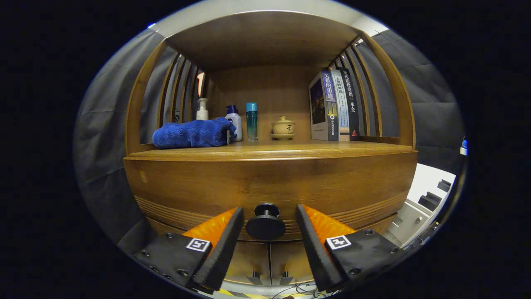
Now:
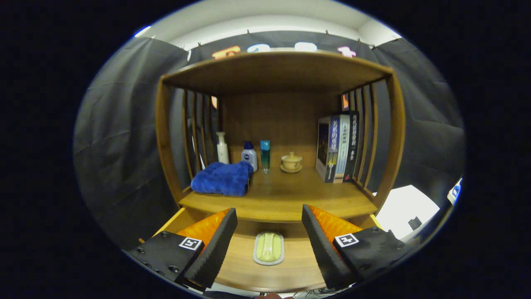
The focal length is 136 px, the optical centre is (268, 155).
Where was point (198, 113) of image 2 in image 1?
[182, 76]
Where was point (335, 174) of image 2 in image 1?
[339, 128]
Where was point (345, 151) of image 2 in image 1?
[344, 101]
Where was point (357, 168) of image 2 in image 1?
[363, 124]
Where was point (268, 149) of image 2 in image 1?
[254, 110]
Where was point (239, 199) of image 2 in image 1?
[212, 151]
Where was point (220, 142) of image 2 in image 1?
[201, 107]
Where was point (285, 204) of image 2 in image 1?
[282, 149]
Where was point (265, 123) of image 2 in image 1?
[252, 92]
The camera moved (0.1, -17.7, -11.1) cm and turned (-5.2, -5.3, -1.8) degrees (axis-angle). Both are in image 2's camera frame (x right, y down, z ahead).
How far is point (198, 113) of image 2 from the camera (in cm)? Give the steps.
In image 1: (182, 76)
Lens distortion: too large to triangulate
Depth: about 42.7 cm
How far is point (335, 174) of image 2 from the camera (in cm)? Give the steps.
In image 1: (339, 128)
Lens distortion: too large to triangulate
Depth: about 41.4 cm
